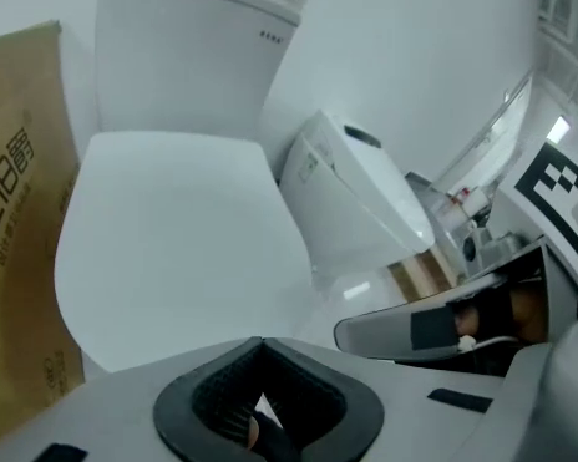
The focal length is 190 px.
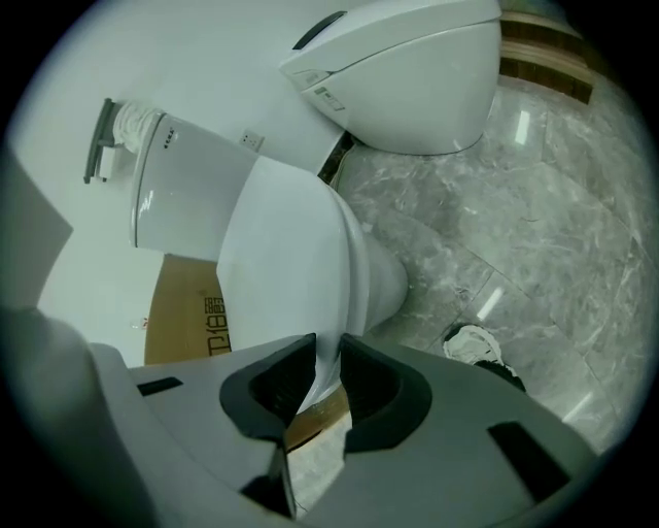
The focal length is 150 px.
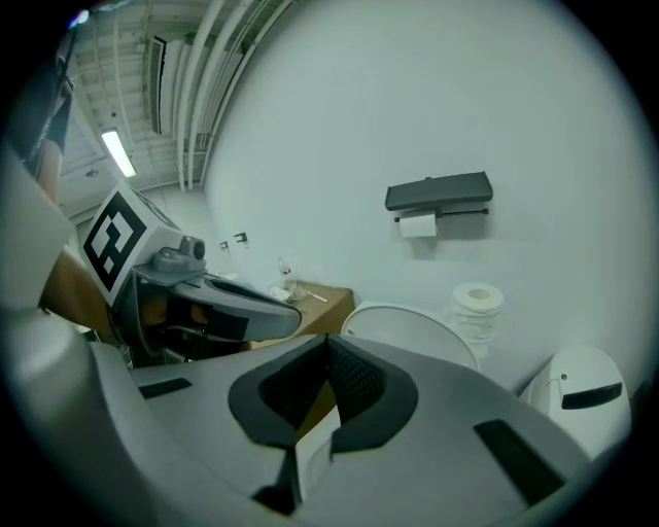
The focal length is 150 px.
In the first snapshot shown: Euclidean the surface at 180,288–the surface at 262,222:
16.2 cm
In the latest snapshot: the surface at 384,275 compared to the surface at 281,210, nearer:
The surface at 384,275
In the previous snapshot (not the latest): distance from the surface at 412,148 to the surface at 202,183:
68.0 cm
